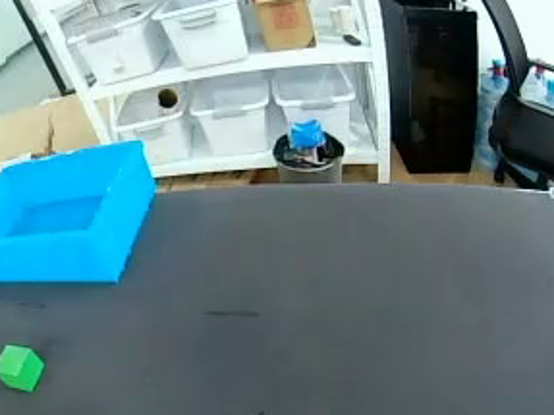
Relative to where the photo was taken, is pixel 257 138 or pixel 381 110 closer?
pixel 381 110

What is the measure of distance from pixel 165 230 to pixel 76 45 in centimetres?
121.4

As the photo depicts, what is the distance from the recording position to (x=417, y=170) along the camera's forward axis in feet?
5.626

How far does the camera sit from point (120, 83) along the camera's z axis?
4.636 feet

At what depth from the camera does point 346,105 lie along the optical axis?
4.853ft

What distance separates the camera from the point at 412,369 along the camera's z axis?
0.284 meters

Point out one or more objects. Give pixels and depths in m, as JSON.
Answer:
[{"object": "green cube", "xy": [20, 367], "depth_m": 0.272}, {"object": "blue box", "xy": [29, 263], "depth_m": 0.367}]

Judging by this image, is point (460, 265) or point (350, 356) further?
point (460, 265)

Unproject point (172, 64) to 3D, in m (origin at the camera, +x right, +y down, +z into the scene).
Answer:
(-0.338, -0.530, 1.406)

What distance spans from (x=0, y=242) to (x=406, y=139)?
1595 mm

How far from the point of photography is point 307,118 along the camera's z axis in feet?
4.925

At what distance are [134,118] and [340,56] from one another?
0.891m

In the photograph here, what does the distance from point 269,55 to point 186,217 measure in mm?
1037

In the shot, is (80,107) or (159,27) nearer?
(159,27)

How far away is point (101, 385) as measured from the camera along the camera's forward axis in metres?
0.287

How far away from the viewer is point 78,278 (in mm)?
380

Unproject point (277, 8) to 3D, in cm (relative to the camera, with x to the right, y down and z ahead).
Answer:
(5.6, -65.3, 125.2)

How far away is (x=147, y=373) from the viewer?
29.5cm
